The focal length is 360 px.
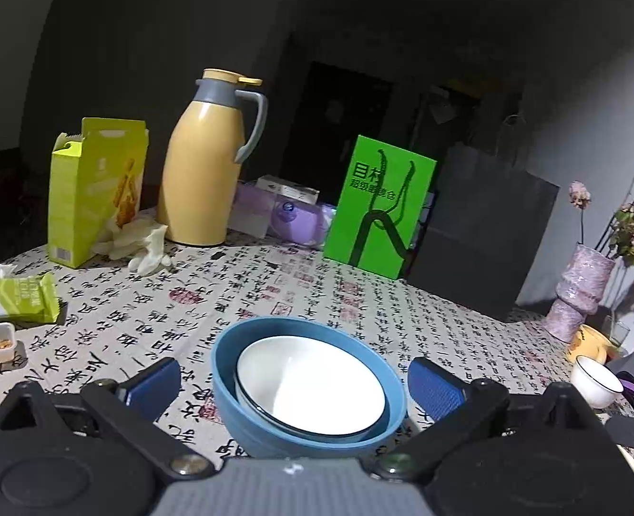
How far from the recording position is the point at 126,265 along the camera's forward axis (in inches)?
18.92

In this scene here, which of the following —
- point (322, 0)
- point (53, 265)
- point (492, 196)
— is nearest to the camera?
point (53, 265)

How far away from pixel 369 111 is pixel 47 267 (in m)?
4.61

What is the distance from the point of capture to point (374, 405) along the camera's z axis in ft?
0.86

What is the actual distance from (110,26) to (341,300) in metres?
3.20

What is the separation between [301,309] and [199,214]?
0.860ft

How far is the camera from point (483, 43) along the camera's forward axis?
2.89 meters

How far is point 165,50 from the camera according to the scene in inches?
99.82

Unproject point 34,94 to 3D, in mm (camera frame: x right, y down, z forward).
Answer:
(-2173, -1319, 1901)

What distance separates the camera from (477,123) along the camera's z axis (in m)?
3.04

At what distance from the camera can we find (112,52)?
2.34 meters

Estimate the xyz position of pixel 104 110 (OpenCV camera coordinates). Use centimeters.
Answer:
(-184.9, -133.0, 254.2)

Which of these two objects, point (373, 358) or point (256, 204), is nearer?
point (373, 358)

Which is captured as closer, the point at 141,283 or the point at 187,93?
the point at 141,283

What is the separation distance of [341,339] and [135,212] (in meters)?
0.47

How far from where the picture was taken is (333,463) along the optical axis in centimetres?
6.1

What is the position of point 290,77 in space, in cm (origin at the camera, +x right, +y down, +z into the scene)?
(-30.3, -221.7, 397.7)

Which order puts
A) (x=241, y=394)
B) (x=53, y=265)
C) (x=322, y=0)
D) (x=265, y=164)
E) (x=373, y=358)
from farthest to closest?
(x=265, y=164), (x=322, y=0), (x=53, y=265), (x=373, y=358), (x=241, y=394)

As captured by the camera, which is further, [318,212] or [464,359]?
[318,212]

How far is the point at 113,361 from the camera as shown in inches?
11.58

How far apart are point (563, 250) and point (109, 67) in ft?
11.49

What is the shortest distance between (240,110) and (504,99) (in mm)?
2751

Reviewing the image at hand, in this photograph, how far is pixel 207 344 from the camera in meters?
0.38
